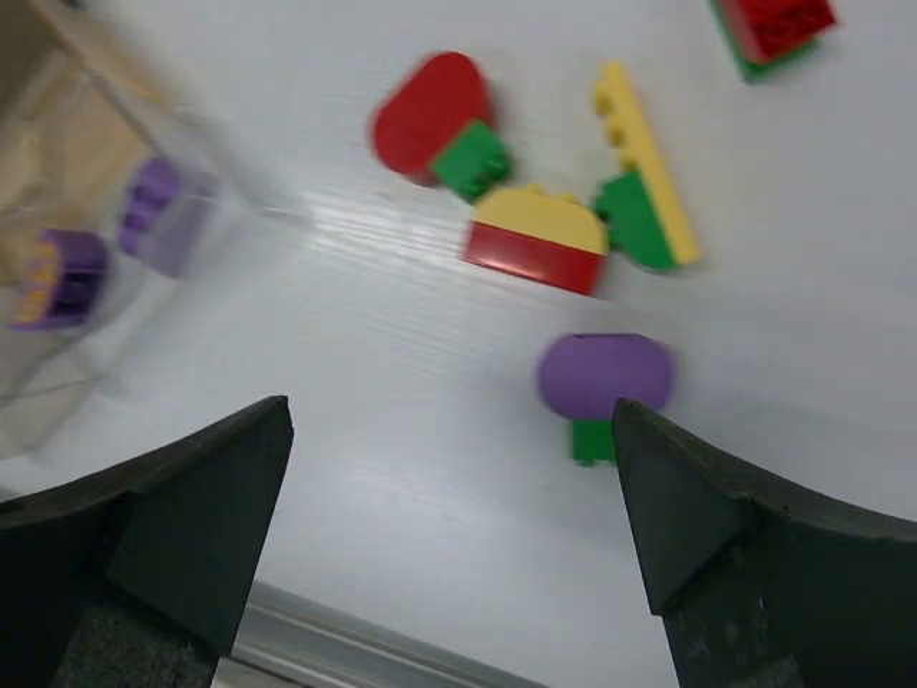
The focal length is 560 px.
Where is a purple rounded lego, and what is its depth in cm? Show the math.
Location: (588, 371)
Endpoints: (538, 376), (674, 376)
Size in the image = 674 - 538 = 136 px
True size ~ 6.1 cm
Distance from the camera = focal length * true size / size in the image = 560 * 6.1 / 136 = 25.1 cm
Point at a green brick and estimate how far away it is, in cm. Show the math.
Location: (473, 164)
Endpoints: (450, 187), (499, 139)
Size in the image = sqrt((499 - 450)**2 + (187 - 139)**2) = 69 px
True size ~ 3.1 cm
Distance from the camera = focal length * true size / size in the image = 560 * 3.1 / 69 = 25.2 cm
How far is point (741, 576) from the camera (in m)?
0.078
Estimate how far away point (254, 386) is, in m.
0.327
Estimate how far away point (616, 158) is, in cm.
27.9
